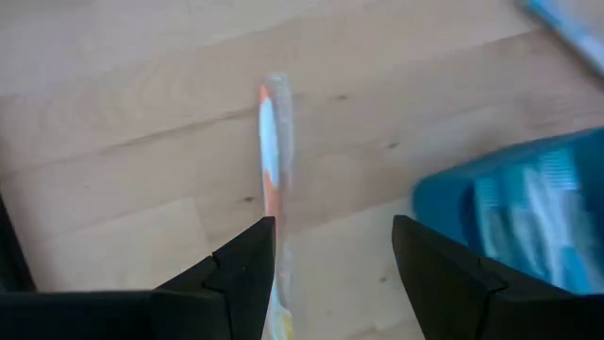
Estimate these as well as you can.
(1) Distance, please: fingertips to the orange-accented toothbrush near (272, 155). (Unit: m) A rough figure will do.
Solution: Estimated at 0.11 m.
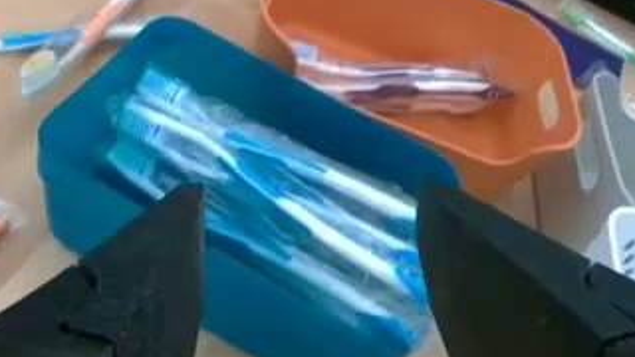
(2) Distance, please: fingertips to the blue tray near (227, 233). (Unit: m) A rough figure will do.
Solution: Estimated at 0.19 m.
